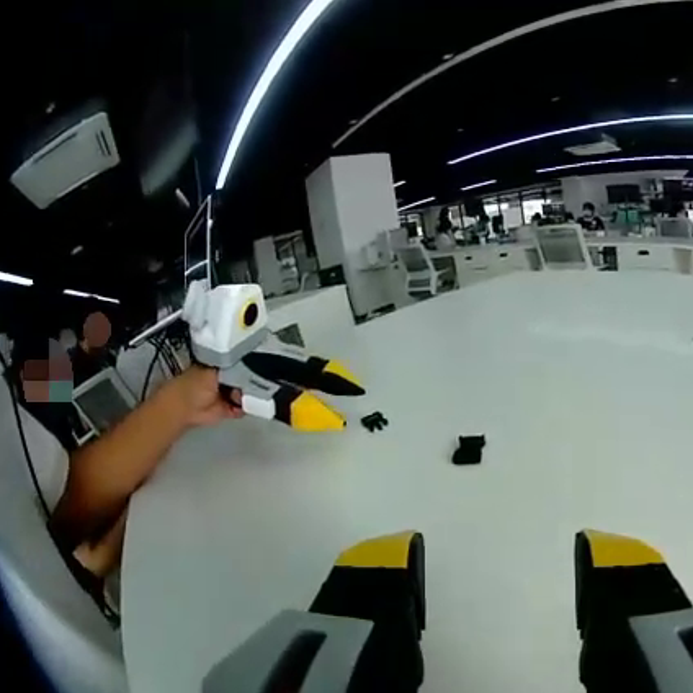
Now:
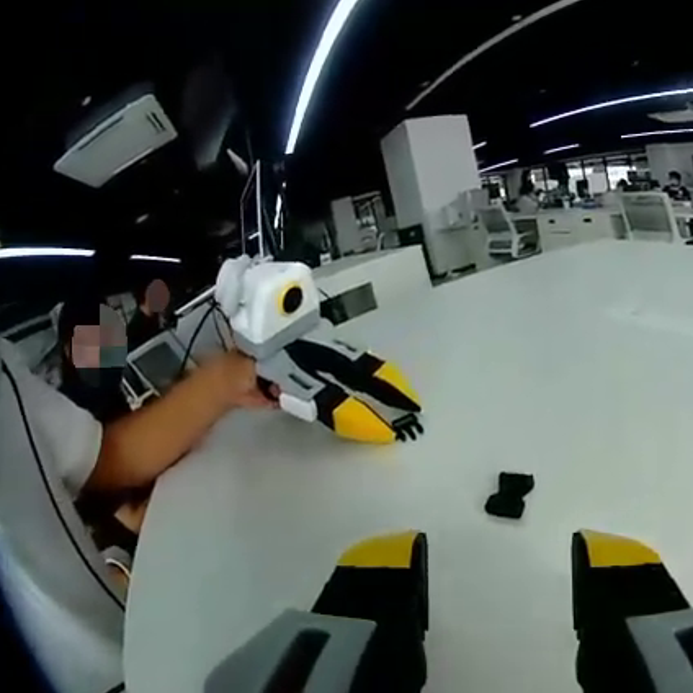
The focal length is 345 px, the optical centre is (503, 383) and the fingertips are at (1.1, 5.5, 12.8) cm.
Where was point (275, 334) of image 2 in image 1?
[237, 344]
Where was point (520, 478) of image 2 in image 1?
[475, 439]
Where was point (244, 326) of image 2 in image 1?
[210, 339]
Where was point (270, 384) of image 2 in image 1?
[232, 390]
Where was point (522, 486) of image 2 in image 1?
[477, 444]
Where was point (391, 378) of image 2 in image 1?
[338, 371]
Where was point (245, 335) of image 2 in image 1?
[211, 347]
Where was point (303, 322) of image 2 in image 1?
[258, 335]
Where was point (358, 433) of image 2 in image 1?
[314, 425]
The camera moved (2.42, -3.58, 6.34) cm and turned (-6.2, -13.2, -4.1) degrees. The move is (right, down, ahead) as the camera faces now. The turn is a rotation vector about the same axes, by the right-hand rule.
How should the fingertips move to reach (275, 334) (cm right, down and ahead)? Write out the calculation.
Same point in image 1: (237, 344)
Lens distortion: too large to triangulate
Depth ~ 23.1 cm
Right of the camera ~ -18.3 cm
Down from the camera ~ -4.0 cm
From the fingertips = (right, down, depth) - fingertips = (-18.3, -4.0, 23.1) - (1.1, 5.5, 12.8) = (-19.4, -9.5, 10.3) cm
Would the fingertips close on that exact spot? no
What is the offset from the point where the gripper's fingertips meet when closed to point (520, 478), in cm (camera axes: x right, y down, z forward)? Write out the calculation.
Same point in image 1: (475, 439)
Lens distortion: small
Without the rotation = (475, 439) rotated by (6.2, 13.2, 4.1) degrees = (552, 402)
Shift in y = 402 - 478 = -76 px
Pixels from centre = 402 - 383 = 19 px
Depth = (focal length * move down - pixels from centre * move ahead) / shift = (345 * (-3.58) - 19 * 6.34) / (-76) = (-1235.1 - 120.46) / (-76) = -1355.56 / (-76) = 17.8 cm
Right of the camera = (x - centre x) * depth / focal length = (520 - 503) * 17.8 / 345 = 0.9 cm
Down from the camera = (y - centre y) * depth / focal length = (478 - 383) * 17.8 / 345 = 4.9 cm
From the fingertips = (right, down, depth) - fingertips = (0.9, 4.9, 17.8) - (1.1, 5.5, 12.8) = (-0.2, -0.6, 5.0) cm
Would the fingertips close on that exact spot? no
